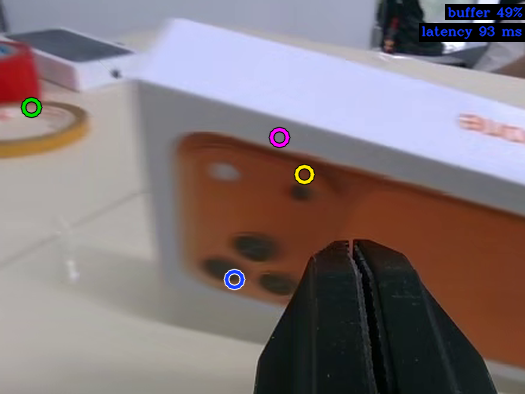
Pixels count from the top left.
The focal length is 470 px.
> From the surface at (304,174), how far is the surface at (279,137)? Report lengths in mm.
12 mm.
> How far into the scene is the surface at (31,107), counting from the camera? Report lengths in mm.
442 mm.
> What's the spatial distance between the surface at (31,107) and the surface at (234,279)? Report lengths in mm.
364 mm.
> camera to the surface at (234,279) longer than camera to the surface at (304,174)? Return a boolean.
True
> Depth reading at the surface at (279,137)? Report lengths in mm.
114 mm.
